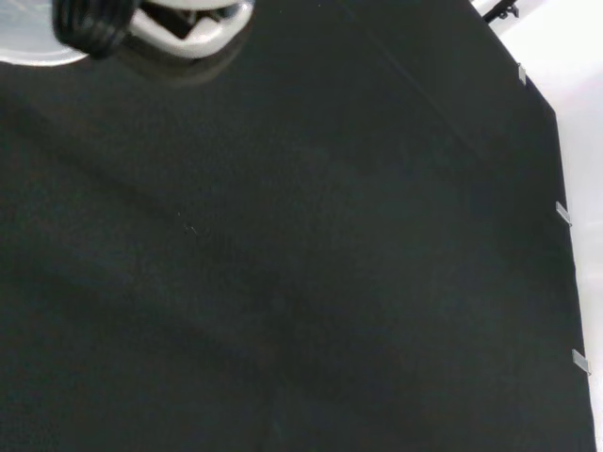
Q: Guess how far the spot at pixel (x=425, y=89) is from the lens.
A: 70 centimeters
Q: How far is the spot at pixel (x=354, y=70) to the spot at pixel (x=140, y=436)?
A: 42 centimeters
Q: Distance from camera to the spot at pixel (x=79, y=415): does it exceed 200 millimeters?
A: yes
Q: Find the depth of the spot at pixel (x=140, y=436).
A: 31 centimeters
